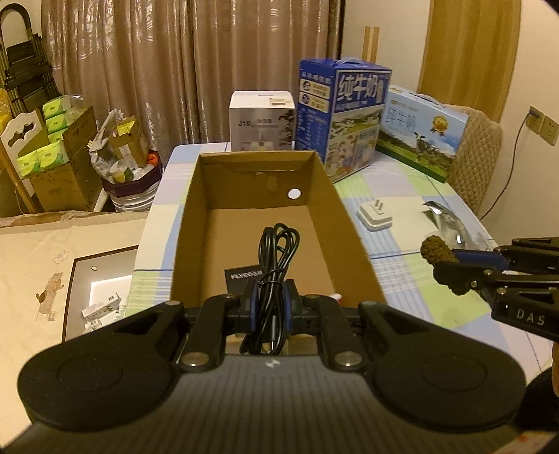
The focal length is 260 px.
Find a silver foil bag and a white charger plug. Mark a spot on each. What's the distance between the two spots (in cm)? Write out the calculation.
Silver foil bag: pixel (444, 220), depth ≈ 47.8 cm
White charger plug: pixel (375, 215), depth ≈ 49.1 cm
Difference across the image ≈ 16.9 cm
Depth difference = 49.1 − 47.8 = 1.3 cm
Distance = √(difference across the image² + depth difference²) = √(16.9² + 1.3²) = 16.9 cm
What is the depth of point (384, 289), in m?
0.397
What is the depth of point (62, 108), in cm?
87.2
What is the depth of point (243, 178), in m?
0.479
